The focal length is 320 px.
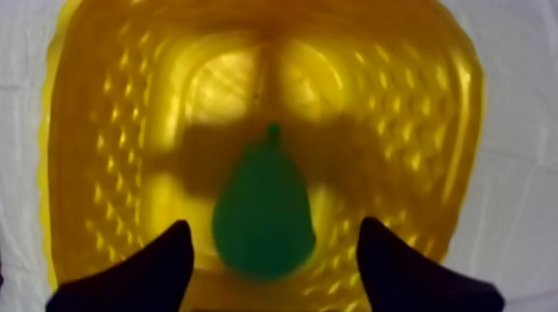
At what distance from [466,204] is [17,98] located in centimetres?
38.2

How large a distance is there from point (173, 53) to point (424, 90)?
0.137m

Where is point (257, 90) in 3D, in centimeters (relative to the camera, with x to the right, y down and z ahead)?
(-1.9, -4.2, 20.0)

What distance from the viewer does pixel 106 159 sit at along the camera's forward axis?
140mm

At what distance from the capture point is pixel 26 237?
0.662ft

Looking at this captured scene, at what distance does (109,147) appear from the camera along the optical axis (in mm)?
140

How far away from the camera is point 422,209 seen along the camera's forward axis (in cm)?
16.0

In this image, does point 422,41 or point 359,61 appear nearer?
point 422,41

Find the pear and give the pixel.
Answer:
(263, 211)

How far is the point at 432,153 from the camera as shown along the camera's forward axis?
0.154 m

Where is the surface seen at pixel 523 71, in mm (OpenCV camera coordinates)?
(217, -79, 232)

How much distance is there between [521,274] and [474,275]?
88 millimetres

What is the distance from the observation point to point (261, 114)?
204 millimetres

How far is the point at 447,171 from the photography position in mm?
144

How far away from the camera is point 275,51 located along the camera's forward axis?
0.194 m

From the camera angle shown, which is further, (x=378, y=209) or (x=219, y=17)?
(x=378, y=209)

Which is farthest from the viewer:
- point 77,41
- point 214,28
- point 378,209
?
point 378,209

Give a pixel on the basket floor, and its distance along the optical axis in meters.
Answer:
[108,150], 0.139 meters

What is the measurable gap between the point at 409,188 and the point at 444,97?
54mm
